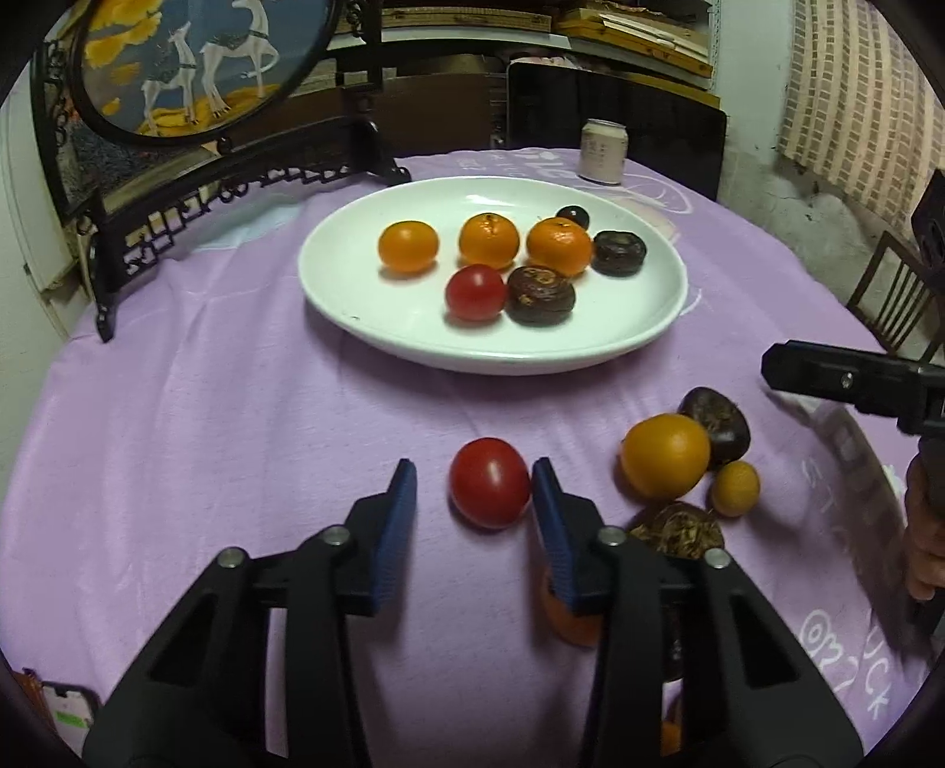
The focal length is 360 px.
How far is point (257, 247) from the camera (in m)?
0.296
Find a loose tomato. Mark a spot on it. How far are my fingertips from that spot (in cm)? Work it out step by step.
Where the fingertips would meet: pixel (472, 469), depth ≈ 13.1 cm
Loose tomato: pixel (489, 482), depth ≈ 11.5 cm
Ahead = object depth - fingertip depth = 11.5 - 13.1 = -1.6 cm
Right of the fingertips ≈ 0.6 cm
Down from the fingertips ≈ 0.0 cm
Distance = sqrt(ahead^2 + right^2 + down^2) = sqrt((-1.6)^2 + 0.6^2 + 0.0^2) = 1.7 cm
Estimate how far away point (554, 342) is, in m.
0.188
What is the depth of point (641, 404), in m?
0.168
